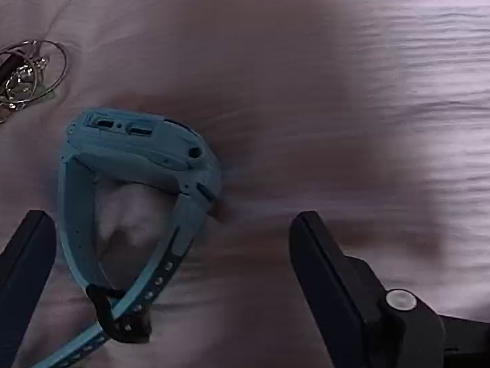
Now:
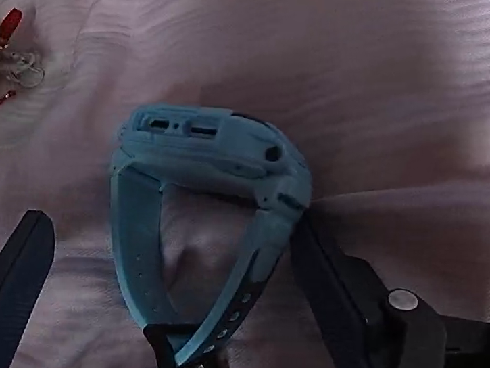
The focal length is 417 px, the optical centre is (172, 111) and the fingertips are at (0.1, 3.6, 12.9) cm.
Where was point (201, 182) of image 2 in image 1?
[134, 172]
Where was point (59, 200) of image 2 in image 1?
[12, 183]
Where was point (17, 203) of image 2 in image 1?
out of view
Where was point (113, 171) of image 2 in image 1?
[61, 160]
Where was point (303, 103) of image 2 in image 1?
[220, 114]
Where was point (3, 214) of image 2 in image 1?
out of view
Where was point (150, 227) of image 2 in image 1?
[86, 208]
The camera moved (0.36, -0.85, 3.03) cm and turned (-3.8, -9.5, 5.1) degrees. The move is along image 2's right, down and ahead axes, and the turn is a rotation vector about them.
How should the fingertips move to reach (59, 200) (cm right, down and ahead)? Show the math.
Match in image 1: (12, 183)
Lens distortion: noticeable, but triangulation still works here
Without the rotation = (12, 183) rotated by (3.8, 9.5, -5.1) degrees = (94, 162)
Parallax in y = 162 - 200 = -38 px
Pixels from centre = 162 - 111 = 51 px
Depth = (focal length × move down - pixels from centre × move ahead) / parallax = (417 × (-0.85) - 51 × 3.03) / (-38) = (-354.45 - 154.53) / (-38) = -508.98 / (-38) = 13.4 cm
Right of the camera ≈ -3.8 cm
Down from the camera ≈ 3.0 cm
Offset = (right, down, depth) - fingertips = (-3.8, 3.0, 13.4) - (0.1, 3.6, 12.9) = (-3.9, -0.6, 0.5) cm
Would the fingertips close on that exact spot? maybe
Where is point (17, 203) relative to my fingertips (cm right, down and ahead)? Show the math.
Match in image 1: out of view, so can't triangulate
Depth by eye ≈ 13.6 cm
Right of the camera ≈ -5.4 cm
Down from the camera ≈ 3.2 cm
Offset = (right, down, depth) - fingertips = (-5.4, 3.2, 13.6) - (0.1, 3.6, 12.9) = (-5.5, -0.4, 0.7) cm
Would the fingertips close on that exact spot? no
